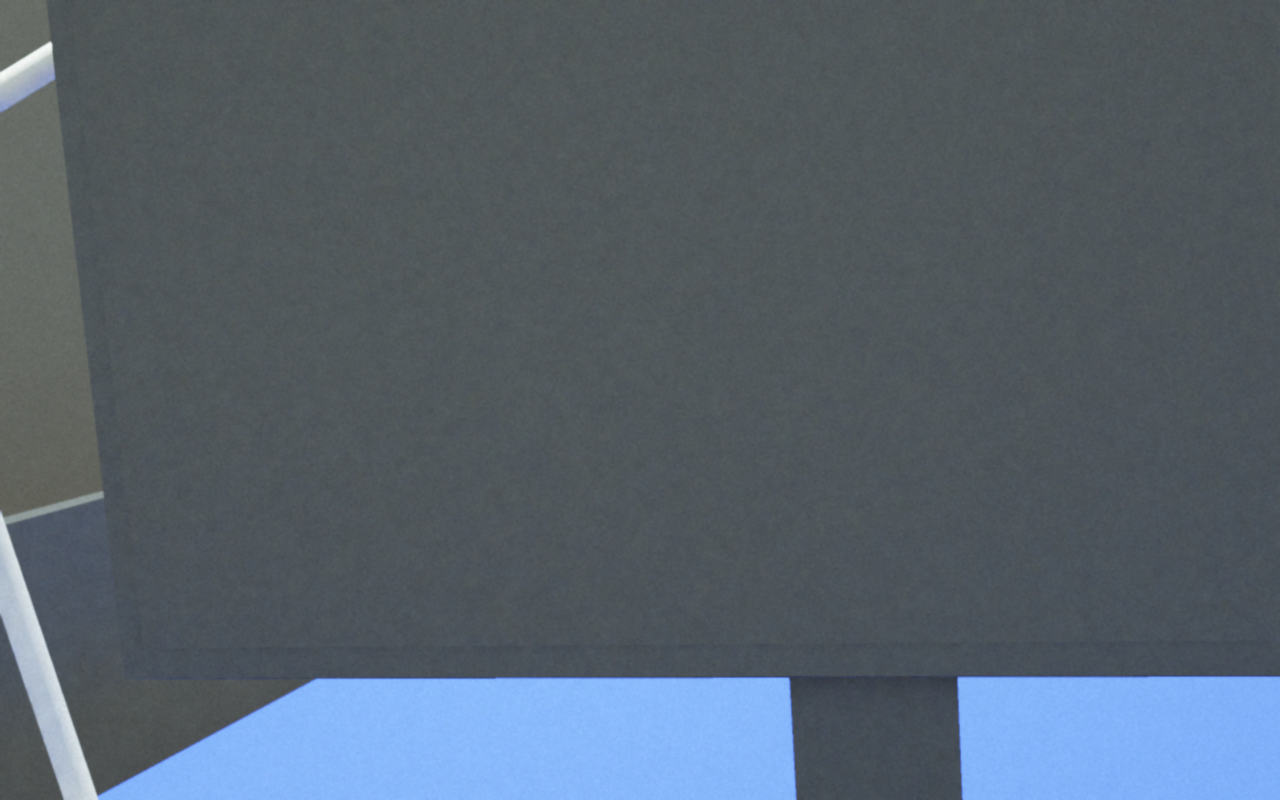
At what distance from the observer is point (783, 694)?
821mm

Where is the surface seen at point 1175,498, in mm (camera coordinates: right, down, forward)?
(163, 30, 425)

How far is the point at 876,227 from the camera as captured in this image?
1.414ft

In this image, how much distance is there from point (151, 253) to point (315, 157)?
69 millimetres

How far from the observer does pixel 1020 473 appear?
0.433 m

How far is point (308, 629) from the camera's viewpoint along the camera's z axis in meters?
0.486

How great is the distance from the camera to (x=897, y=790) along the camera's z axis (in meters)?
0.464

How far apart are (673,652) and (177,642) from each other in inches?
7.05

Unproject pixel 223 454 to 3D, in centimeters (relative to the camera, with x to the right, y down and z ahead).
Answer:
(-14.4, 1.9, 48.4)

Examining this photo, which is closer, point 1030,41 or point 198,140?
point 1030,41

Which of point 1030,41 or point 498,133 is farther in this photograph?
point 498,133

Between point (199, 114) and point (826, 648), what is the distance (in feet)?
0.897

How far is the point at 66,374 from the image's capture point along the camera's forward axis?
2993 mm

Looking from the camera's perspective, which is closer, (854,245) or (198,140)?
(854,245)

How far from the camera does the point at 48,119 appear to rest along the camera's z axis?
2.951 meters

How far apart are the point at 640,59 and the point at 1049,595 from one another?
0.211 metres

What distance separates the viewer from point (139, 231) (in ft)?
1.570

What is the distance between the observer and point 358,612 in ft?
1.581

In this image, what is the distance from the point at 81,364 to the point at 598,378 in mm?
2836

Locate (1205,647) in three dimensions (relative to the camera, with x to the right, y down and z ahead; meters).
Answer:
(0.174, 0.076, 0.429)
